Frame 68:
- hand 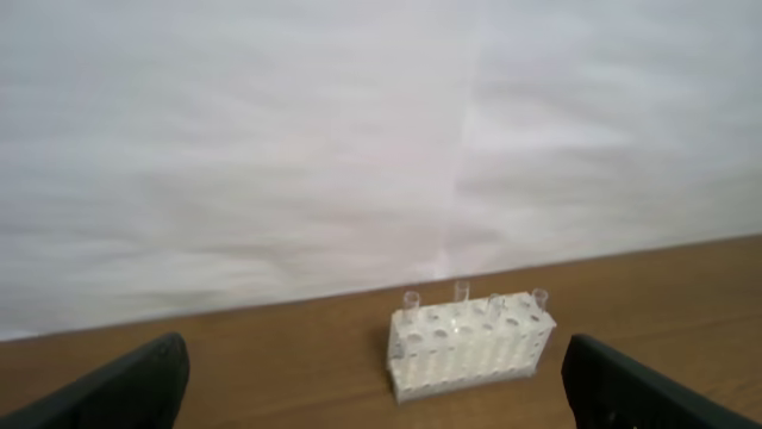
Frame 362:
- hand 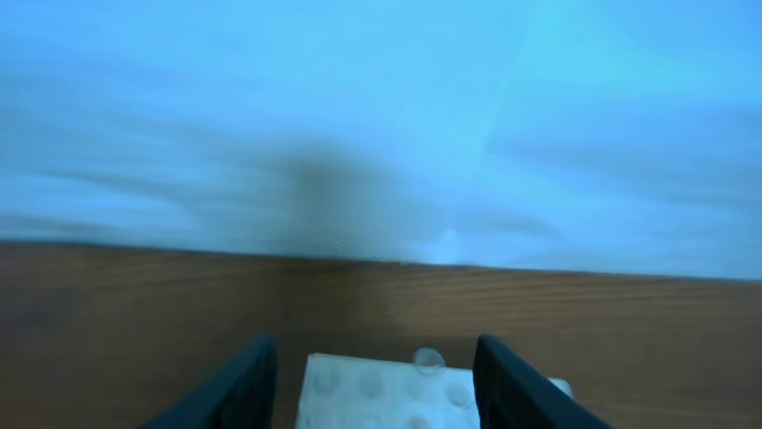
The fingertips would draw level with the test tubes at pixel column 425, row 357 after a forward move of thirteen centimetres.
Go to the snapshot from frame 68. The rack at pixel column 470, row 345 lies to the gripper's right.
